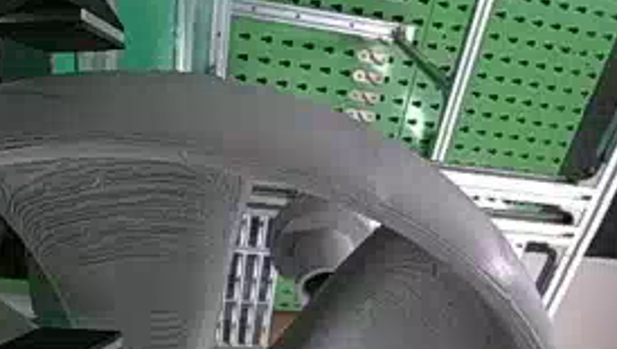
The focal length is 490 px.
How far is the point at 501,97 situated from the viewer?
126.2 cm

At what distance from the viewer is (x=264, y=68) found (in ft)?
3.924

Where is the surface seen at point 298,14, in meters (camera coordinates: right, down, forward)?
(-0.021, -0.361, 1.112)

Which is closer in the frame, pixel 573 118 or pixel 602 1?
pixel 602 1

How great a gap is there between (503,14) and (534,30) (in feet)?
0.316

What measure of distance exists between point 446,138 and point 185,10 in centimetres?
45.0

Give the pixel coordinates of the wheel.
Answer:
(190, 115)

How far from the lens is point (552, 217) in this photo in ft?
1.404

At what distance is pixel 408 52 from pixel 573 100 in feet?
1.870

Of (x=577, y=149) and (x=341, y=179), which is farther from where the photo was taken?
(x=577, y=149)

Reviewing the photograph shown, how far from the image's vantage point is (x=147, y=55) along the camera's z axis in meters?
0.571

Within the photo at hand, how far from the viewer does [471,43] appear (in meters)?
0.733

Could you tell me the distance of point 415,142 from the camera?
1309 millimetres

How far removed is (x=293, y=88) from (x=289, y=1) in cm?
20.8

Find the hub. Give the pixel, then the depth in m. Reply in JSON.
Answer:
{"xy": [307, 237], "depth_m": 0.303}

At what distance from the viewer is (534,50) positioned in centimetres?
120.9

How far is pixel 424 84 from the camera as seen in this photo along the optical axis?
4.061ft

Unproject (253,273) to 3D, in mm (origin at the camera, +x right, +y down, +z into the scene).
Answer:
(-141, 257, 1263)

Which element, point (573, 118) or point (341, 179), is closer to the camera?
point (341, 179)
